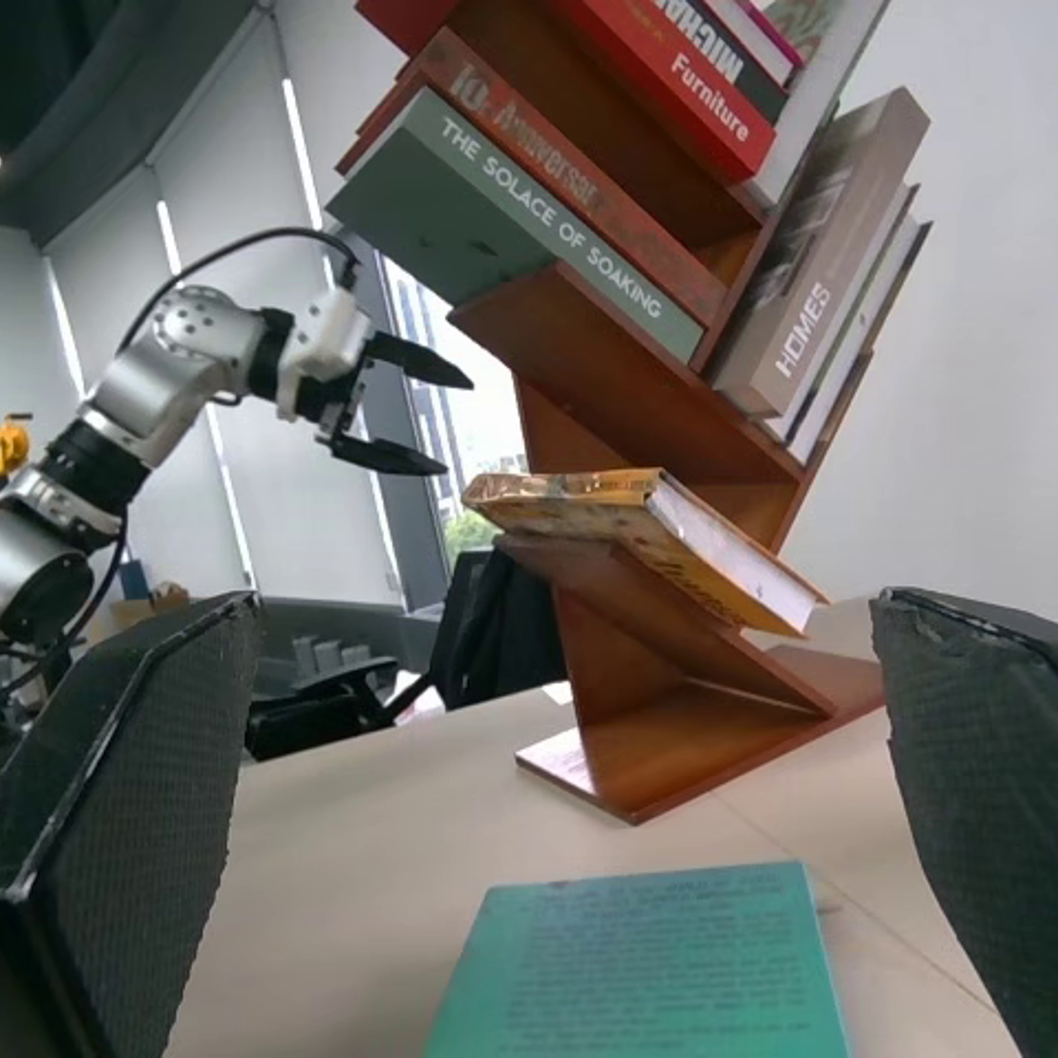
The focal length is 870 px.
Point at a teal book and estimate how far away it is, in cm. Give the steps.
Position in the image: (691, 964)
Edges: (461, 959), (825, 959)
Apparent size = 825 - 461 = 364 px
Actual size ≈ 14.4 cm
Distance from the camera = focal length × actual size / apparent size = 870 × 14.4 / 364 = 34.4 cm
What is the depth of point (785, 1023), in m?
0.283
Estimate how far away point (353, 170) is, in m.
0.491
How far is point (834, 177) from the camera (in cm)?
54.0
